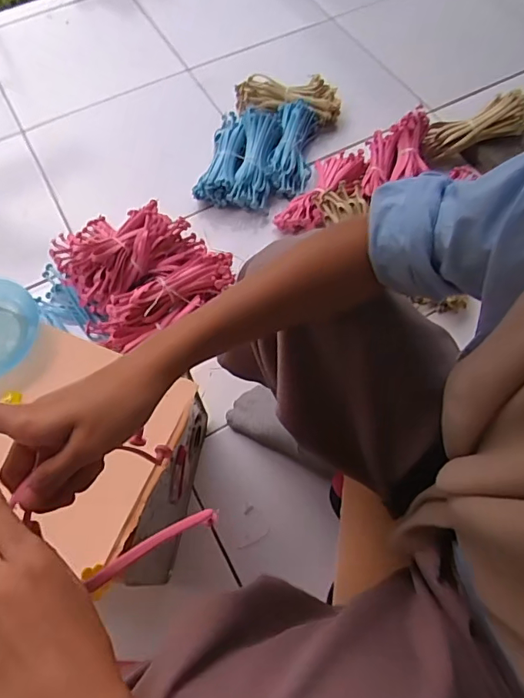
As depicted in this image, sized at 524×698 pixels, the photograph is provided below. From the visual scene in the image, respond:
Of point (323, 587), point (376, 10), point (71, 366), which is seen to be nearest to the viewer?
point (71, 366)

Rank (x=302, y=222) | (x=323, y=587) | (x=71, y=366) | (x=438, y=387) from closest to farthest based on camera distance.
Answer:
(x=438, y=387), (x=71, y=366), (x=323, y=587), (x=302, y=222)

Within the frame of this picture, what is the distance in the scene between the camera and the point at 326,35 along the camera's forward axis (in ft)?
3.67

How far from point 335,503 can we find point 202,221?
56.4 cm

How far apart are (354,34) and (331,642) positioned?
1223mm

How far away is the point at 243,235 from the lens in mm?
944

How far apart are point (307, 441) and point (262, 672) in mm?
192

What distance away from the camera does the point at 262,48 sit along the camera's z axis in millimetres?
1095

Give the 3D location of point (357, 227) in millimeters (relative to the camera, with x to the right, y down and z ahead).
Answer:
(72, -91, 367)

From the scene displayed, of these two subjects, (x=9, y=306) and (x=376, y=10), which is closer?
(x=9, y=306)

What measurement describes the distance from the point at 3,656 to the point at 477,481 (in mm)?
250

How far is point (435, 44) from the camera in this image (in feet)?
3.88

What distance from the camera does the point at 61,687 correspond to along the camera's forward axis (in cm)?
23.5

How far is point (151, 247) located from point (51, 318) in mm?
208

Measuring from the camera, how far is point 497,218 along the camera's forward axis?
0.28m

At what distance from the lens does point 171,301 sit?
30.32 inches

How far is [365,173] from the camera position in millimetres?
873

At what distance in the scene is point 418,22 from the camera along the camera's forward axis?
112.3 centimetres

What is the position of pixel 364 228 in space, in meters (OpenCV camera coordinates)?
(0.077, -0.091, 0.368)

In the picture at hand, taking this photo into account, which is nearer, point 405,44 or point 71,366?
point 71,366

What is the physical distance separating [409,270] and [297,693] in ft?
0.95

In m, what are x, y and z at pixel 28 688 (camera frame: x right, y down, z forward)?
(-0.108, 0.156, 0.233)

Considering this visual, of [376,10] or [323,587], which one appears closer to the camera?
[323,587]
